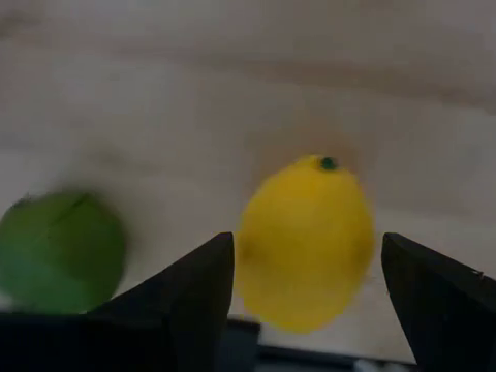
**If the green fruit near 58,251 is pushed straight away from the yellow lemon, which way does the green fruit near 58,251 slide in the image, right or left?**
left

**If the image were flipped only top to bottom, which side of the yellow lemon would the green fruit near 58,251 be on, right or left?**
left

